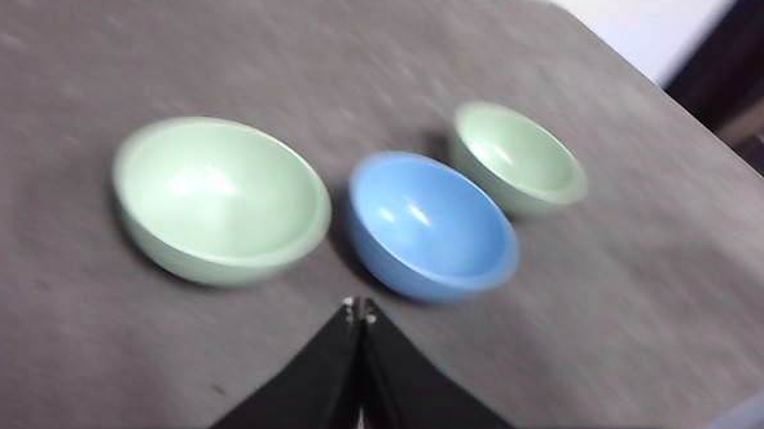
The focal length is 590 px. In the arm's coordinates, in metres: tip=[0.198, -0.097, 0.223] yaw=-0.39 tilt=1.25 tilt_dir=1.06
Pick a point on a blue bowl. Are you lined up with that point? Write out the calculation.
Blue bowl: at (429, 232)
Going straight down, the gripper lands: below the image
Gap right in the image ≈ 0.142 m
Gap up in the image ≈ 0.290 m
Image right, in the arm's axes = (cos(yaw), sin(yaw)) = (cos(-0.39), sin(-0.39)) = (0.925, -0.380)
Image up, in the arm's axes = (-sin(yaw), cos(yaw)) = (0.380, 0.925)
Move = gap right × image right + gap up × image up = 0.142 × (0.925, -0.380) + 0.290 × (0.380, 0.925) = (0.242, 0.214) m
Target = tip + move = (0.198, -0.097) + (0.242, 0.214) = (0.440, 0.117) m
Length of the move = √(0.242² + 0.214²) = 0.323 m
Lined up (within 0.02 m)? 0.323 ≥ 0.02, so no
